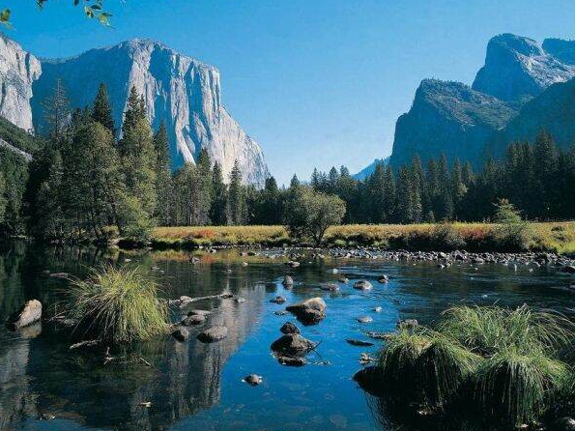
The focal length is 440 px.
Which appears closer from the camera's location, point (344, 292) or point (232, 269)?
point (344, 292)

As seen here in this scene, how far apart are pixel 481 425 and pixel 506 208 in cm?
4683

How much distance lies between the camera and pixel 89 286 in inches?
560

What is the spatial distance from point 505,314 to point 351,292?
7.60m

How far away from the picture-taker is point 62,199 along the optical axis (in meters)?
58.1

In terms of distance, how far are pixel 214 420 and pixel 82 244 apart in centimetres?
5753

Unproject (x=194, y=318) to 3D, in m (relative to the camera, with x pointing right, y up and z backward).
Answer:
(-3.15, -3.50, -15.23)

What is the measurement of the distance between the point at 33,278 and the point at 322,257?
24.1 meters

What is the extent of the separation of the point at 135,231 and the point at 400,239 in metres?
31.9

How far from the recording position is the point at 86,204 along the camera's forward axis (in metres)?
55.0

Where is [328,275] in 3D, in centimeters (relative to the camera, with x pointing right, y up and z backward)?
(260, -386, -2827)

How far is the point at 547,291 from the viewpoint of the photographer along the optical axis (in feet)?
69.7

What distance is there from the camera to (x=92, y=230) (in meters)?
65.5

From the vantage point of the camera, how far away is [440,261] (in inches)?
1475

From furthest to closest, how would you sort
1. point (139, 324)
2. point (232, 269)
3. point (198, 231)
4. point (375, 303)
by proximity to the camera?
point (198, 231) > point (232, 269) > point (375, 303) > point (139, 324)

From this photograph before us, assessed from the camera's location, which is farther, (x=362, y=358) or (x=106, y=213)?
(x=106, y=213)

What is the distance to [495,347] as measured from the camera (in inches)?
353

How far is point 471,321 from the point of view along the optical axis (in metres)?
9.72

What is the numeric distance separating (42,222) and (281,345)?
218 ft

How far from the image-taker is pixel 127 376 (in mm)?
10232

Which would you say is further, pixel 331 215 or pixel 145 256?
pixel 331 215

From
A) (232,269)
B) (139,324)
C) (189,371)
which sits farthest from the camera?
(232,269)

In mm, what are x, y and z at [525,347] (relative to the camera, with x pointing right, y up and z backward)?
(4665, -2590, -8536)
